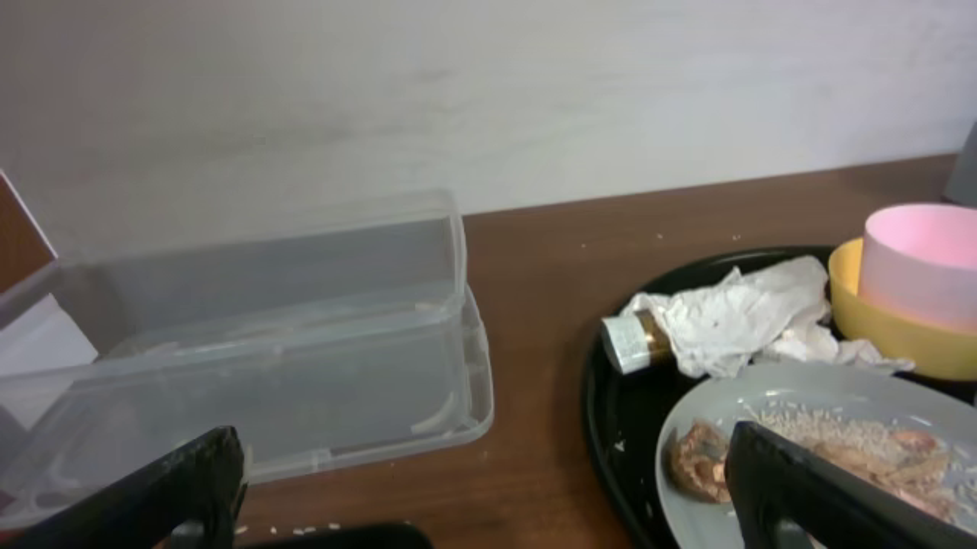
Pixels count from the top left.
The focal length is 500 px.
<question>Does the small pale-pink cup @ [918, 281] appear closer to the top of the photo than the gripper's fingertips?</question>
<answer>Yes</answer>
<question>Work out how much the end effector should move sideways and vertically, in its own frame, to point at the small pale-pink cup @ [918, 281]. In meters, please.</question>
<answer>Right: 0.245 meters, down: 0.054 meters</answer>
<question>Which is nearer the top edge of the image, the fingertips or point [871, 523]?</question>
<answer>The fingertips</answer>
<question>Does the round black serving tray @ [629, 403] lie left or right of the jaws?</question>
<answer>Right</answer>
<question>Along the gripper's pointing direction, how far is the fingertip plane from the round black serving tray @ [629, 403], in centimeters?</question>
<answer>18.3 centimeters</answer>
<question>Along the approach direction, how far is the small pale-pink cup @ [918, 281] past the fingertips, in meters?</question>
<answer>0.181 meters</answer>
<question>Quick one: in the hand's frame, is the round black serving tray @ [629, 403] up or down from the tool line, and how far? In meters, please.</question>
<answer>Down: 0.144 meters</answer>
